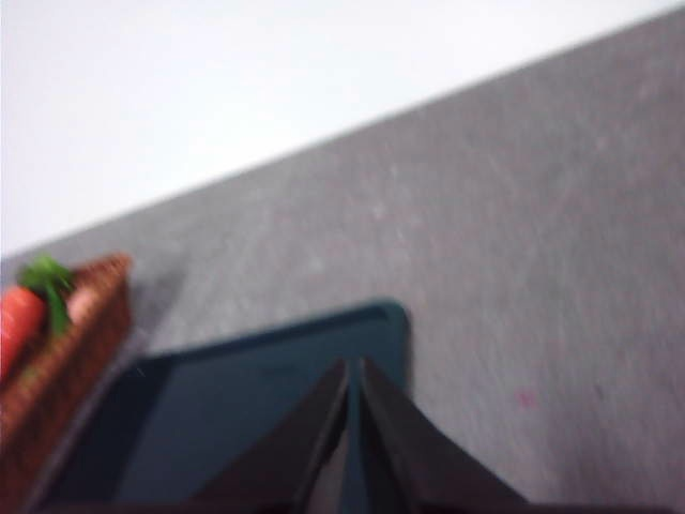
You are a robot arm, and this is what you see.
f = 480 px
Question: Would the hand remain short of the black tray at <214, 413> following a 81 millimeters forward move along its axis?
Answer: yes

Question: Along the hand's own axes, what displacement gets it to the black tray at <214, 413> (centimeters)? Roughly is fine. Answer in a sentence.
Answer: The fingertips will meet the black tray at <214, 413> after a gripper-frame move of 10 centimeters left, 15 centimeters down and 17 centimeters forward.

